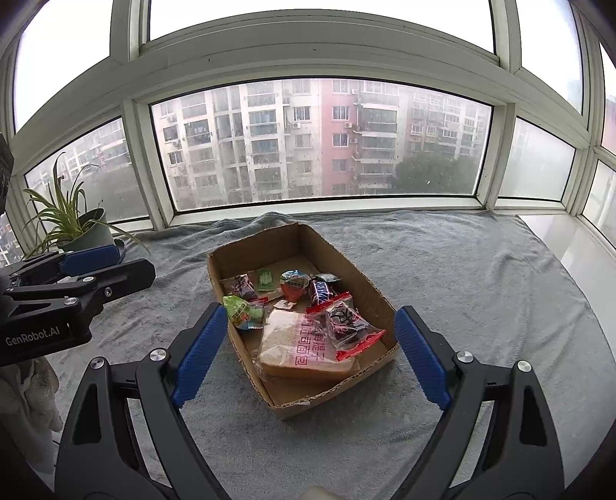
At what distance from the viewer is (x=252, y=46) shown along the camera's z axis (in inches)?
11.10

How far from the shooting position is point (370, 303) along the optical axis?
0.928 feet

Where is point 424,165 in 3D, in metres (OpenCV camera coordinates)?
(0.283, -0.190, 0.511)

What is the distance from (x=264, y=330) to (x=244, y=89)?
42.8cm

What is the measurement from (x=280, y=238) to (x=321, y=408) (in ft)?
0.870

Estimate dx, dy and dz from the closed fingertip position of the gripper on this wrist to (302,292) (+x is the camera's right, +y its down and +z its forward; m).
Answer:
(-0.010, 0.033, 0.202)

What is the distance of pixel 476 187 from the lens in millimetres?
547

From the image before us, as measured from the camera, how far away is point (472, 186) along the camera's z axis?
0.550 meters

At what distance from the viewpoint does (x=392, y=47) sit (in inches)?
11.50

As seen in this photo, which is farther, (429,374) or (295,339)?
(295,339)

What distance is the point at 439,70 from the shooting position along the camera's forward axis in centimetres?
31.4

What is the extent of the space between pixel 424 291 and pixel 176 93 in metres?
0.578

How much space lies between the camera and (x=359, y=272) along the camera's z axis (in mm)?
294

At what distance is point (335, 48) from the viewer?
11.67 inches

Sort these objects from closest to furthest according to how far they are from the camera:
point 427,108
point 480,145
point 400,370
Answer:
1. point 400,370
2. point 427,108
3. point 480,145

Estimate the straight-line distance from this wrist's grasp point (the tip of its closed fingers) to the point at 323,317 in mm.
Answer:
130

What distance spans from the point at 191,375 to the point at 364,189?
1.743ft

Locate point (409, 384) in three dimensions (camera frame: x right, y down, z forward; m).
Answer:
(0.117, 0.165, 0.223)

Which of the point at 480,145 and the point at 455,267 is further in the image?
the point at 480,145

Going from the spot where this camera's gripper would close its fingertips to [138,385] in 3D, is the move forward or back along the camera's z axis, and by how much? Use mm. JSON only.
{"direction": "back", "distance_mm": 76}

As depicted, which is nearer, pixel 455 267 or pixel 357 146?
pixel 455 267

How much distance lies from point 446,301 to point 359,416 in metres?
0.219

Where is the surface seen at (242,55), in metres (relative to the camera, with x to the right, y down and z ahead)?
(-0.110, -0.311, 0.290)

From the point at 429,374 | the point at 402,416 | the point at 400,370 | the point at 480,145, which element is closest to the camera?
the point at 429,374

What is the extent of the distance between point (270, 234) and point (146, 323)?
253 mm

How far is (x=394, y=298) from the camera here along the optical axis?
332mm

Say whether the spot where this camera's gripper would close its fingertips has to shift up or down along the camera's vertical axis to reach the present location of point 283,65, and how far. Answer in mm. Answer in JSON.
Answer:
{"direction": "up", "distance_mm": 345}
